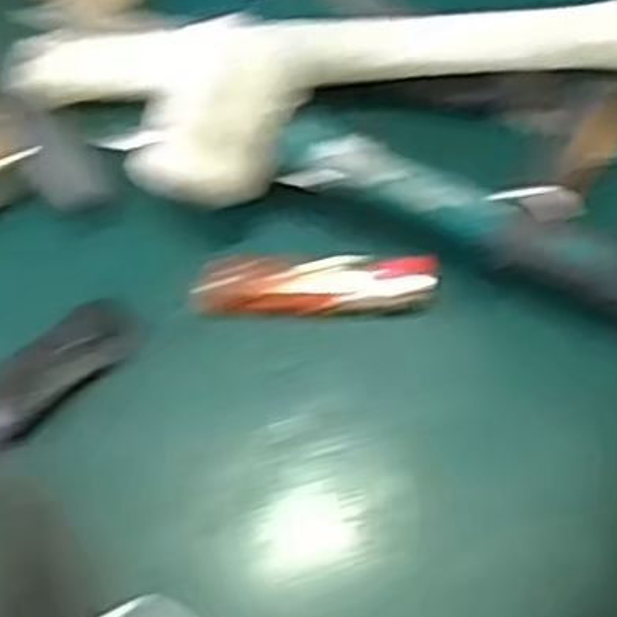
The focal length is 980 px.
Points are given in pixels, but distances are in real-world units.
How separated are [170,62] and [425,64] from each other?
0.113 m

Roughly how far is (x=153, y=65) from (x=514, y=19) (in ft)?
0.539

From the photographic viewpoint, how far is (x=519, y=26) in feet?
1.428

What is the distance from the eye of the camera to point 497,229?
15.40 inches

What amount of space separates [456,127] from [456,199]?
5.7cm

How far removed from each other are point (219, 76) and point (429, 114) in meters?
0.098

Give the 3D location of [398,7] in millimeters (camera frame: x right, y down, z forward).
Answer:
(45, -150, 479)

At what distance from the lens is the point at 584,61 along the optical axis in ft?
1.399

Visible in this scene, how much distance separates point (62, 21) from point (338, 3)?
13.9cm

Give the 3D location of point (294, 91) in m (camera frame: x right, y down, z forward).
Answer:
(-0.006, -0.093, 0.413)

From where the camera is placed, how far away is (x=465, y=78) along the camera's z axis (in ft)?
1.440

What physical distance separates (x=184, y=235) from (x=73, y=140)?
0.068 meters

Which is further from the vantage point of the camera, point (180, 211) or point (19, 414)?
point (180, 211)

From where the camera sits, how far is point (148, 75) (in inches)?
16.60

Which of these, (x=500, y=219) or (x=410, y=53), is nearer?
(x=500, y=219)

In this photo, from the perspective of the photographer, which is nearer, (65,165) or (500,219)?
(500,219)

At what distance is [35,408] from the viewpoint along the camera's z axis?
1.270 ft

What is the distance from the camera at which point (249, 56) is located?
40.2 cm

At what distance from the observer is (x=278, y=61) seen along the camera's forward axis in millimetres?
404

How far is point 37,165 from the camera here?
1.410 feet

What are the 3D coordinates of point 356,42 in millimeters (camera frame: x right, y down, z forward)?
(21, -117, 422)
